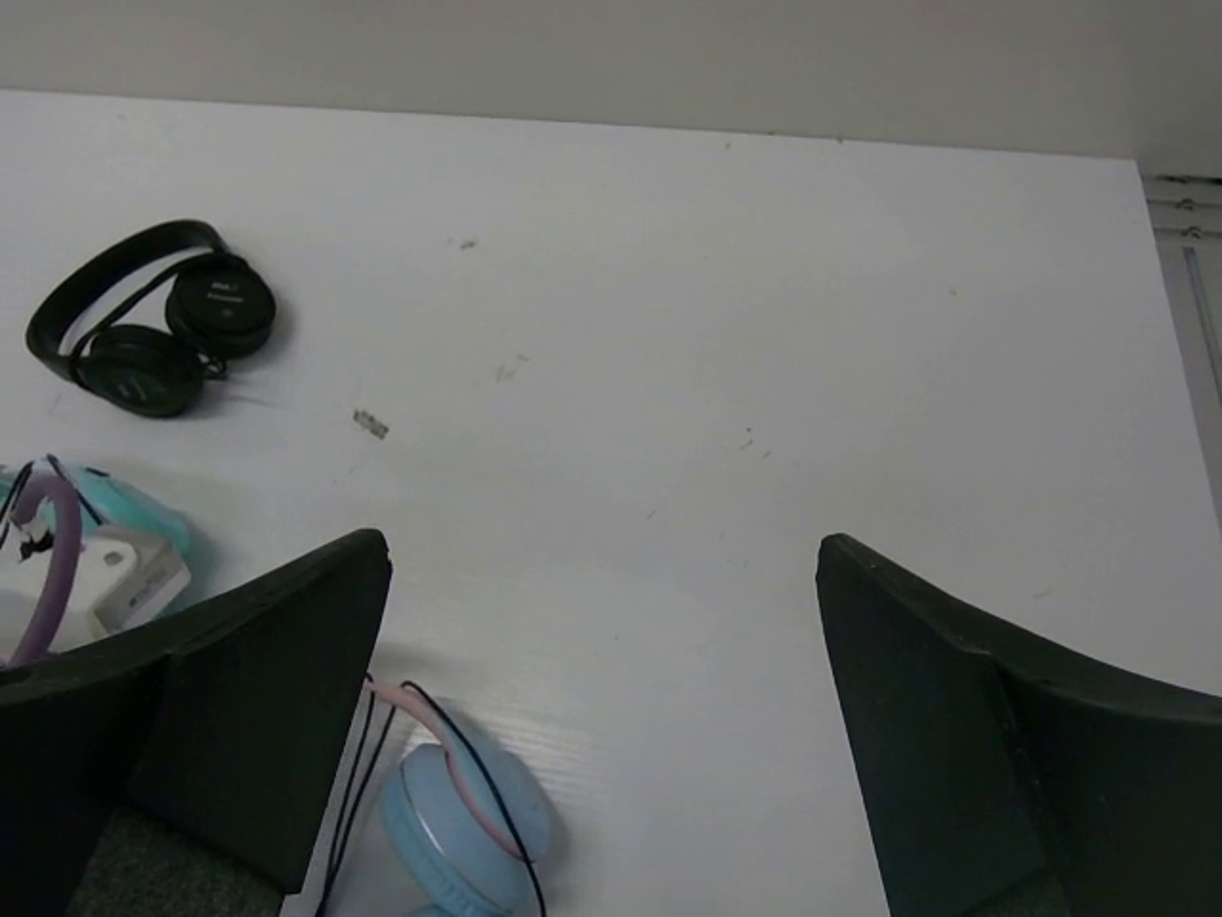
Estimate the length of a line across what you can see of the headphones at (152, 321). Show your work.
True size ≈ 13.6 cm
Edge pixels: (76, 385), (233, 255)
Size in the image = √((233 - 76)² + (385 - 255)²) = 204 px
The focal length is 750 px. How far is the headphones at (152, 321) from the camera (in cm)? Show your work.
Distance = focal length · true size / size in the image = 750 · 13.6 / 204 = 50.0 cm
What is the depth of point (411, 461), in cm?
50.4
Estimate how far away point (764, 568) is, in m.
0.459
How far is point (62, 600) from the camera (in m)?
0.288
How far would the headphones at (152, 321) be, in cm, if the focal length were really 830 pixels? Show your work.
Distance = focal length · true size / size in the image = 830 · 13.6 / 204 = 55.3 cm
